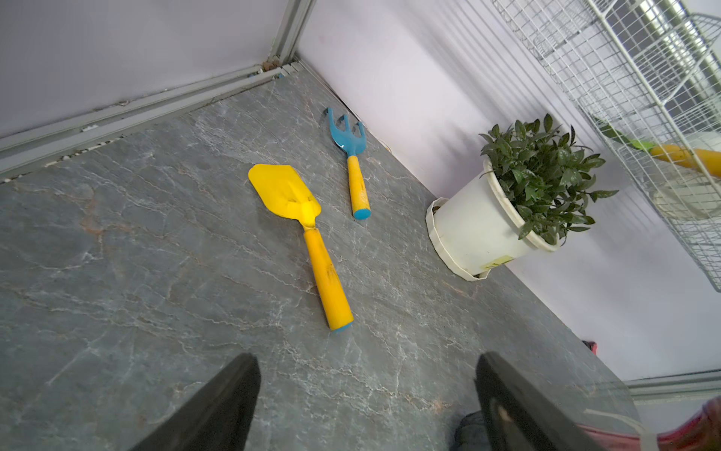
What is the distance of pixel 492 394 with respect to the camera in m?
0.085

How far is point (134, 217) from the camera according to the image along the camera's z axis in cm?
20.7

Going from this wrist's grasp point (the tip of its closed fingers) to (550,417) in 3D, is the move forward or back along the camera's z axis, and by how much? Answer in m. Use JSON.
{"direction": "back", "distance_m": 0.032}

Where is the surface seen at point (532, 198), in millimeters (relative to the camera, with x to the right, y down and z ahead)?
(231, -30, 346)

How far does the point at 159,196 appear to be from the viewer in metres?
0.227

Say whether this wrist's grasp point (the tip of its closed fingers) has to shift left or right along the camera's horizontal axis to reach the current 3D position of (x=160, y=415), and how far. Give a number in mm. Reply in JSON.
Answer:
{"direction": "left", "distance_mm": 132}

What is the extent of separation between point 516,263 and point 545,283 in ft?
0.291

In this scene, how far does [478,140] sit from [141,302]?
1.757 feet

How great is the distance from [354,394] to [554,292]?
0.618 metres

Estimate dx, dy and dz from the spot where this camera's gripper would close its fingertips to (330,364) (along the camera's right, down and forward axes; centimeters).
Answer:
(-3.2, 7.8, 14.9)

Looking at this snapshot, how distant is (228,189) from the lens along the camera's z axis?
0.270 metres

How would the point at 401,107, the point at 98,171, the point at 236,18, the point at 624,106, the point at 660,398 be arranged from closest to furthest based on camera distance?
the point at 98,171, the point at 624,106, the point at 236,18, the point at 401,107, the point at 660,398

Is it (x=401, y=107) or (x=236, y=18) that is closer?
(x=236, y=18)

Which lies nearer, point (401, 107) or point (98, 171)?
point (98, 171)

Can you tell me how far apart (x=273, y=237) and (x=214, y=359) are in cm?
11.6

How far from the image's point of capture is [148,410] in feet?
0.531

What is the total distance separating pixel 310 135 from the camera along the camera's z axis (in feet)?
1.298

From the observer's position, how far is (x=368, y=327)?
0.953 feet

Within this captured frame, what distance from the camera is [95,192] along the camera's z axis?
7.89 inches

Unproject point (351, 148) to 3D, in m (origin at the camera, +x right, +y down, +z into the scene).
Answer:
(-0.019, -0.111, 0.410)

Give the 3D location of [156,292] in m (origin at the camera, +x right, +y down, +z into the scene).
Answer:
(-0.158, 0.050, 0.193)

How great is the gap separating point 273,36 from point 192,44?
0.574ft

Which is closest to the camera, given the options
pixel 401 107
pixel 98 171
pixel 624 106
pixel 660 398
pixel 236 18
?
pixel 98 171

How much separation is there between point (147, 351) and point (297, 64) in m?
0.484

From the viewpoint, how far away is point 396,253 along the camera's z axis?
15.00 inches

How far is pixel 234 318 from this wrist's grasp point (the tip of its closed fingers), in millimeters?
165

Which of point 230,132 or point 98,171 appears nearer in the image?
point 98,171
